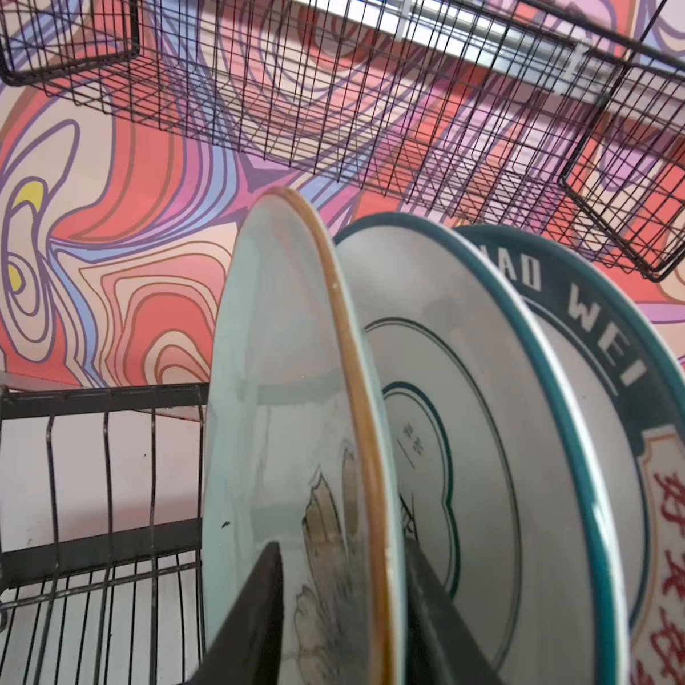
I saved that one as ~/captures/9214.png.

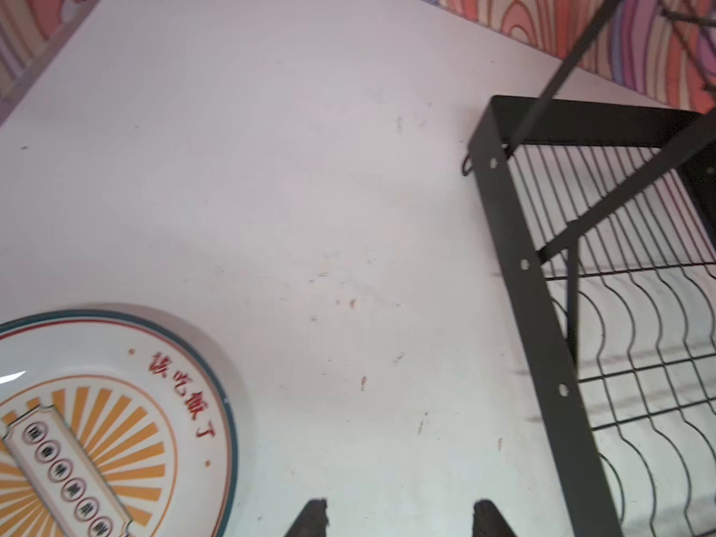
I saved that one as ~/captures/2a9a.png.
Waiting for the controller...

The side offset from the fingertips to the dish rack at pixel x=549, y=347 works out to 11.6 cm to the right.
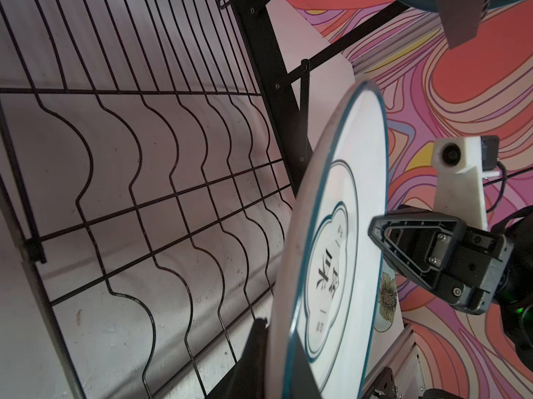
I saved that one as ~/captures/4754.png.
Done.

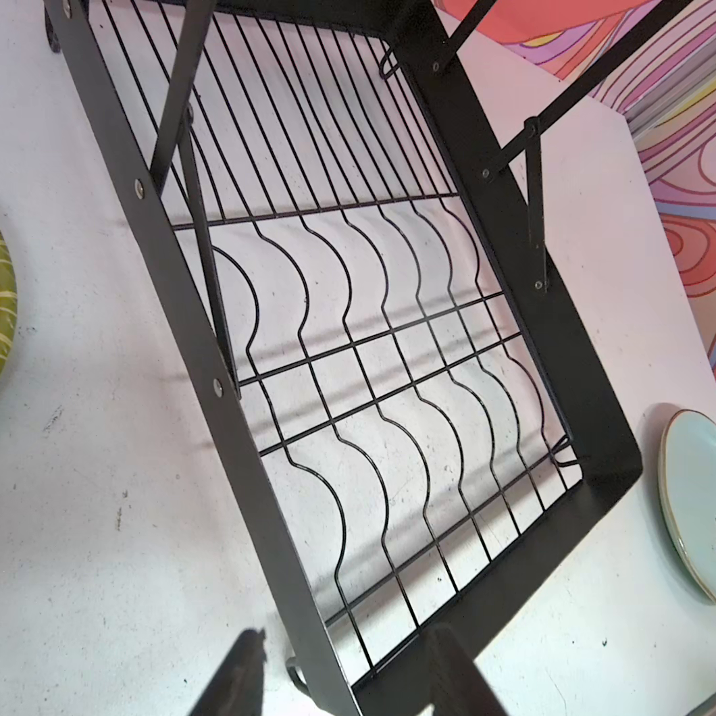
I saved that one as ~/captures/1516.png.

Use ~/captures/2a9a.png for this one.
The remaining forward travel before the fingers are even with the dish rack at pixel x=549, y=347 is 17.2 cm.
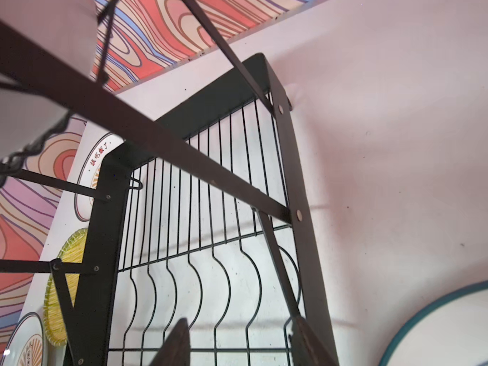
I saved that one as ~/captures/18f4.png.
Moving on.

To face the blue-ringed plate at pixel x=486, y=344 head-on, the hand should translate 15.1 cm to the right and 5.1 cm down.
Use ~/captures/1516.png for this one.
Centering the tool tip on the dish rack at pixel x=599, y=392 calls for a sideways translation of 19.8 cm to the right.
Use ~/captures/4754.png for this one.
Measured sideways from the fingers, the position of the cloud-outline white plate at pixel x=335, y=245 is 4.1 cm to the right.
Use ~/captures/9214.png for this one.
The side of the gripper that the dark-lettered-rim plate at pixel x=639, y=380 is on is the right.
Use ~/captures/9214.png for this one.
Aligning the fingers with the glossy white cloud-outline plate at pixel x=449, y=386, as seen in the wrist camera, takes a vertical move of 2.0 cm up.
